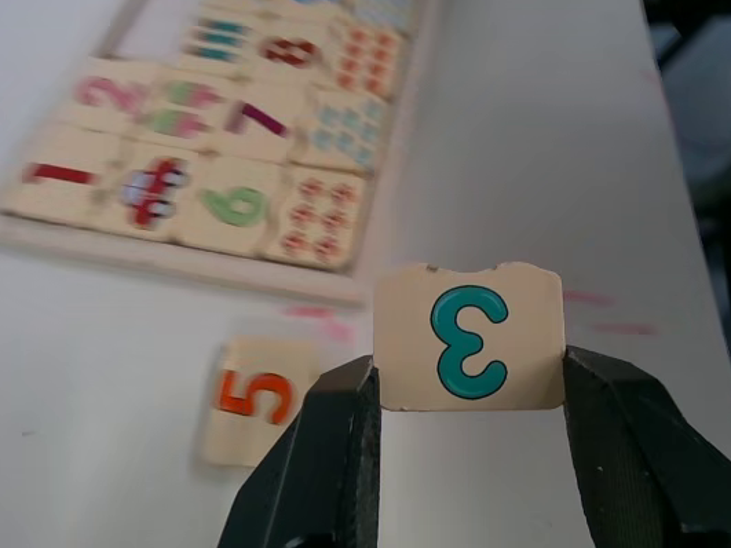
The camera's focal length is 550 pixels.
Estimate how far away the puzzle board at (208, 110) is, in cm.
19.9
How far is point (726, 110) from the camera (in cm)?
38.8
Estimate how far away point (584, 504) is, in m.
0.086
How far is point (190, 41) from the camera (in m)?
0.208
